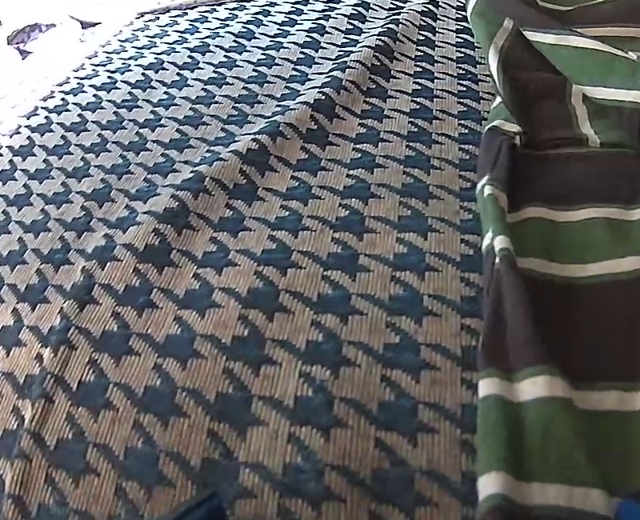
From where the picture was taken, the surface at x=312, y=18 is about 0.404m away.
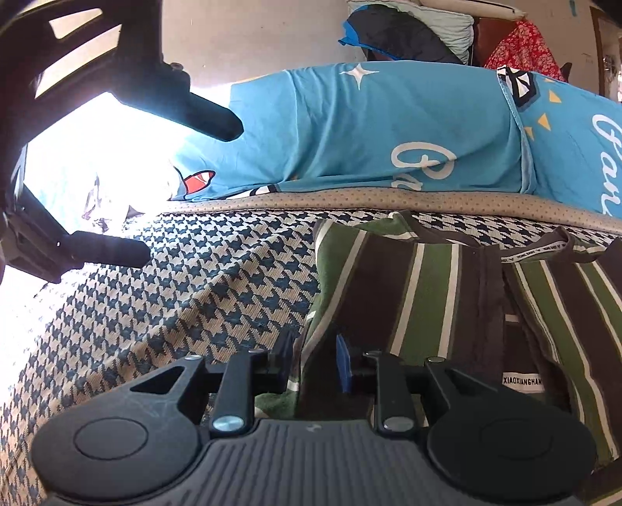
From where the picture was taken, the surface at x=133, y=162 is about 0.443m away.
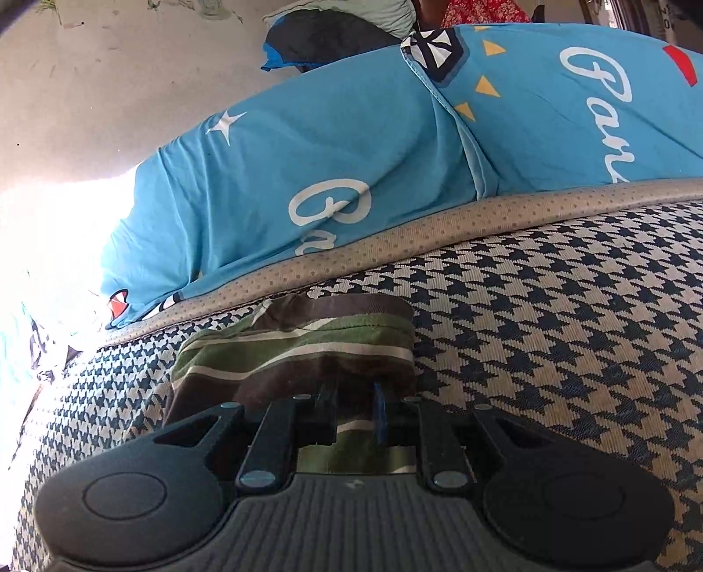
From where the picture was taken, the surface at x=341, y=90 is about 0.239m away.
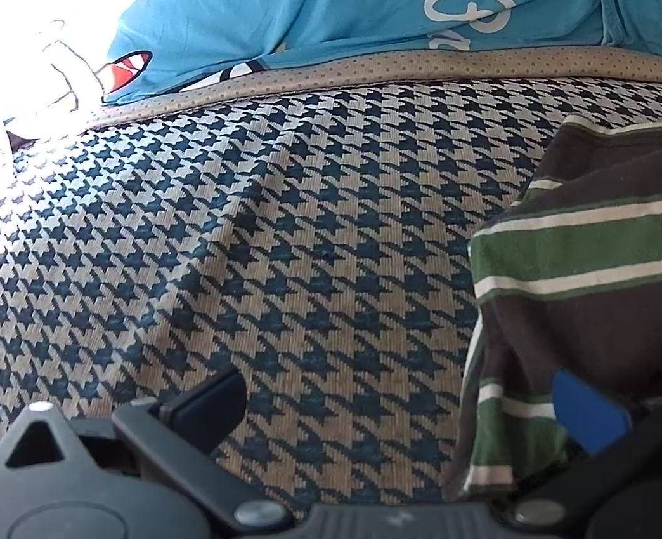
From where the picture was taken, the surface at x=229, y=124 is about 0.346m away.
